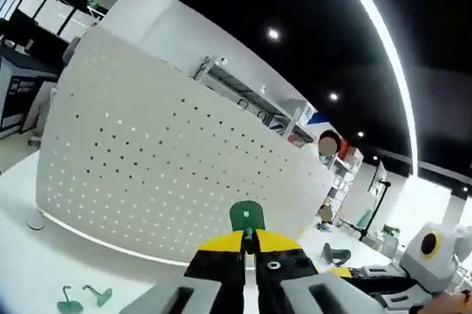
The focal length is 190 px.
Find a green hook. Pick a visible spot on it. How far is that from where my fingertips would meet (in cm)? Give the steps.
Where the fingertips would meet: pixel (242, 215), depth ≈ 12.4 cm
Green hook: pixel (246, 217), depth ≈ 12.9 cm
Ahead = object depth - fingertip depth = 12.9 - 12.4 = 0.5 cm
Right of the fingertips ≈ 0.3 cm
Down from the fingertips ≈ 0.3 cm
Straight-line distance = sqrt(ahead^2 + right^2 + down^2) = sqrt(0.5^2 + 0.3^2 + 0.3^2) = 0.7 cm
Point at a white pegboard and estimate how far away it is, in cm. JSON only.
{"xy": [171, 166], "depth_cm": 30.1}
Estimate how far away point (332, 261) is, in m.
0.719
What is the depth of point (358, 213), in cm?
406.2
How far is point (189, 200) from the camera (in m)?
0.330
